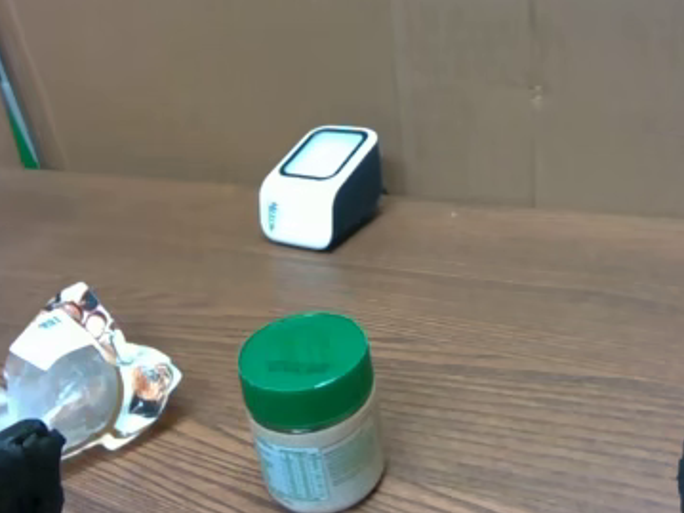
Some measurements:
Q1. The green-lidded jar @ (303, 357) — how far ahead of the fingertips along the approach axis? Round it.
A1. 18 cm forward.

Q2. Relative to my fingertips, how far to the side is the green-lidded jar @ (303, 357)? Round it.
A2. Should be 4 cm left.

